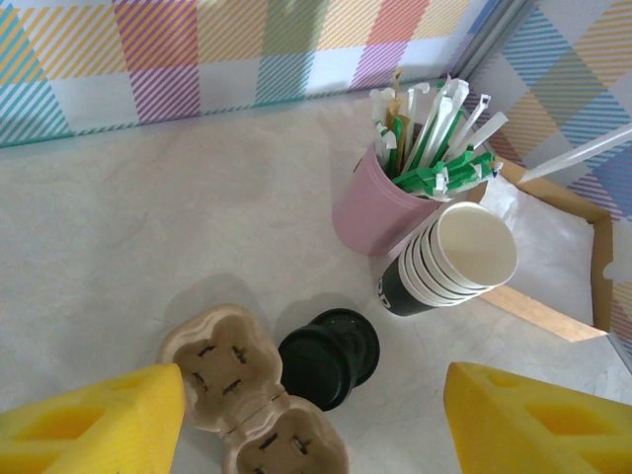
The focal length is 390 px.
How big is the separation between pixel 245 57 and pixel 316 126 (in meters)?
0.148

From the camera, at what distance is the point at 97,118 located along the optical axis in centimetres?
51.8

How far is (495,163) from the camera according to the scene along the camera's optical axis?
1.230 feet

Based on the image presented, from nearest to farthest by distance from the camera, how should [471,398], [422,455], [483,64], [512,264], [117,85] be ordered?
[471,398] → [512,264] → [422,455] → [117,85] → [483,64]

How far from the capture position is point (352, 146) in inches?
24.15

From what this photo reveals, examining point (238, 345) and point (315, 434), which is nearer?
point (315, 434)

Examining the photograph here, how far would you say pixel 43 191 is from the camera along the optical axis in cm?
46.8

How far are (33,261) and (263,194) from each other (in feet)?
0.928

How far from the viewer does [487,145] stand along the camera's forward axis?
2.493 feet

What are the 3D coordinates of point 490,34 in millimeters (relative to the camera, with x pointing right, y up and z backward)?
(314, 357, -670)

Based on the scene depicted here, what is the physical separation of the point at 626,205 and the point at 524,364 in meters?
0.296

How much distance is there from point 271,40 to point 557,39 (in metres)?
0.453

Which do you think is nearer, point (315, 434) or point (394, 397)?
point (315, 434)

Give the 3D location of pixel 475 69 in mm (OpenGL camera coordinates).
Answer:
(316, 324, -737)

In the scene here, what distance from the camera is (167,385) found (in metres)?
0.084

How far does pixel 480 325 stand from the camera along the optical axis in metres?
0.534

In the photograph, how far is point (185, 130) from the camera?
0.554 meters
